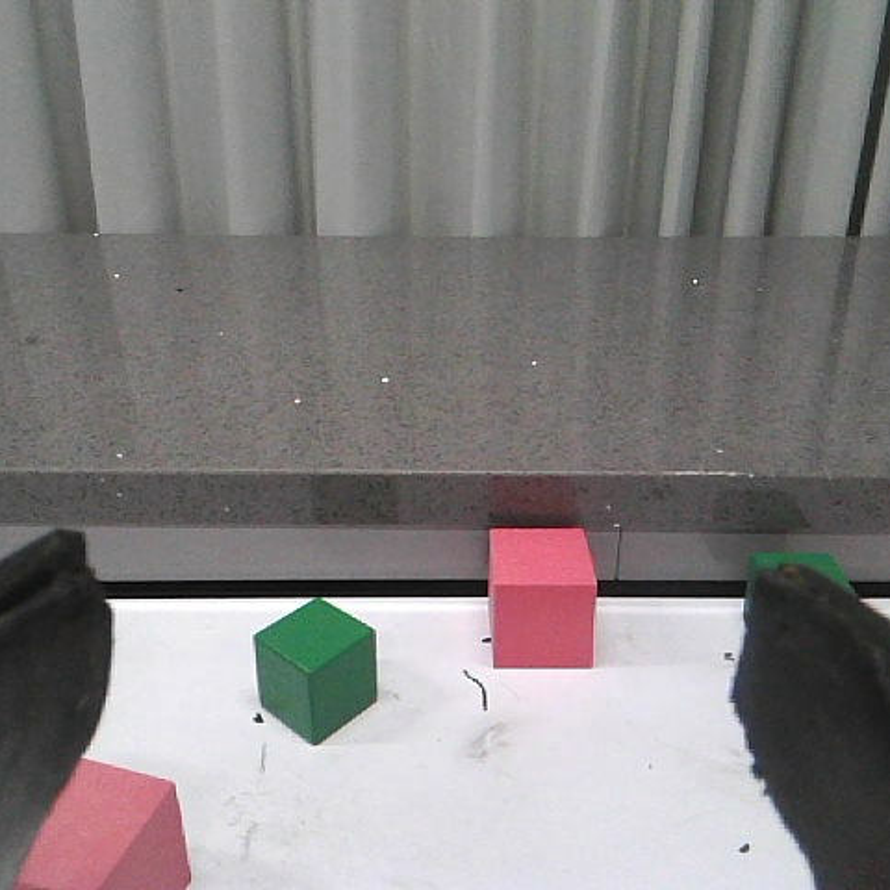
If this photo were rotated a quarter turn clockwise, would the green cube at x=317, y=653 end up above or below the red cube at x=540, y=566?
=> Above
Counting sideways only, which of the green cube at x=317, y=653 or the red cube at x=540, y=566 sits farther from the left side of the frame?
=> The red cube
